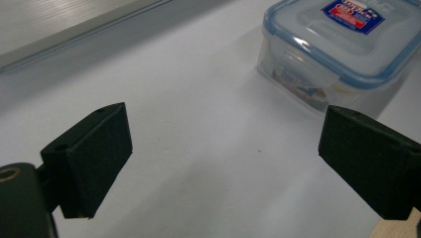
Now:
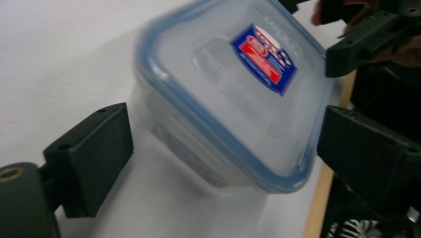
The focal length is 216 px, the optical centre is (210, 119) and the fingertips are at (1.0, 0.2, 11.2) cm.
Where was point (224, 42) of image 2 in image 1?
[318, 9]
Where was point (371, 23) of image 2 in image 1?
out of view
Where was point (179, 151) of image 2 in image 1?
[291, 81]
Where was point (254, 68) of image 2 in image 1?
[341, 21]
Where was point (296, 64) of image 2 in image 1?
[383, 16]
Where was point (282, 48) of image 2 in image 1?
[369, 7]
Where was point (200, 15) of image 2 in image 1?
[299, 0]
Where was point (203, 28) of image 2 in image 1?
[302, 4]
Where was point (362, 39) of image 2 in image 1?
out of view
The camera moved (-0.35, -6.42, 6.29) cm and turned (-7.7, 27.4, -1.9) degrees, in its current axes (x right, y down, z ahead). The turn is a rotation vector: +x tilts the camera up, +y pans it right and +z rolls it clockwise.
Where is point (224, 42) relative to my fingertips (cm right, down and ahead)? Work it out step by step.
In image 1: (318, 9)
Lens distortion: small
Corrected for the turn = (318, 9) rotated by (7.7, -27.4, 1.9) degrees = (214, -13)
Disparity in y = -13 − 42 = -55 px
Pixels from centre = -13 − 119 = -132 px
Depth = (focal length × move down − pixels from centre × move ahead) / disparity = (216 × (-6.42) − (-132) × 6.29) / (-55) = (-1386.72 − (-830.28)) / (-55) = -556.44 / (-55) = 10.1 cm
Right of the camera = (x − centre x) × depth / focal length = (224 − 210) × 10.1 / 216 = 0.7 cm
Down from the camera = (y − centre y) × depth / focal length = (42 − 119) × 10.1 / 216 = -3.6 cm
From the fingertips = (right, down, depth) − fingertips = (0.7, -3.6, 10.1) − (1.0, 0.2, 11.2) = (-0.3, -3.8, -1.1) cm
Would the fingertips close on that exact spot? no
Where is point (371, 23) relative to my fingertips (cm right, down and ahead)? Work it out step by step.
In image 1: out of view, so can't triangulate
Depth by eye ≈ 12.4 cm
Right of the camera ≈ 9.4 cm
Down from the camera ≈ -5.6 cm
From the fingertips = (right, down, depth) − fingertips = (9.4, -5.6, 12.4) − (1.0, 0.2, 11.2) = (8.4, -5.8, 1.2) cm
Would the fingertips close on that exact spot? no
